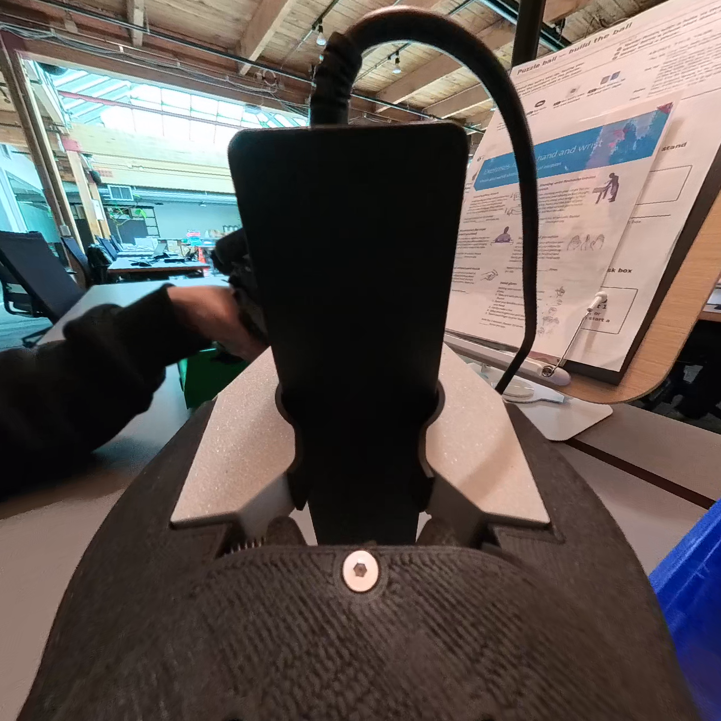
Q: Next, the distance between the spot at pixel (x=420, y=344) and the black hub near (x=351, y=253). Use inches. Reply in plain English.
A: The distance separating the spot at pixel (x=420, y=344) and the black hub near (x=351, y=253) is roughly 1.2 inches.
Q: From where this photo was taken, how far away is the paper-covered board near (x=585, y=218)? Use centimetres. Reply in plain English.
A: The depth of the paper-covered board near (x=585, y=218) is 33.1 centimetres.
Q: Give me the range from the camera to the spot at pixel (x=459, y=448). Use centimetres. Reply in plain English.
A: The camera is separated from the spot at pixel (x=459, y=448) by 7.6 centimetres.
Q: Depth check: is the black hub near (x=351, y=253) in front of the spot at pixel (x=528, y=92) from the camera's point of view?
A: Yes
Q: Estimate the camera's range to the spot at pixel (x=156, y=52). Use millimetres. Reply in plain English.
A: The distance from the camera to the spot at pixel (x=156, y=52) is 3827 millimetres.
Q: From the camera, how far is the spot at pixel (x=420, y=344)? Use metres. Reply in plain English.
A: Seen from the camera, the spot at pixel (x=420, y=344) lies at a depth of 0.081 metres.
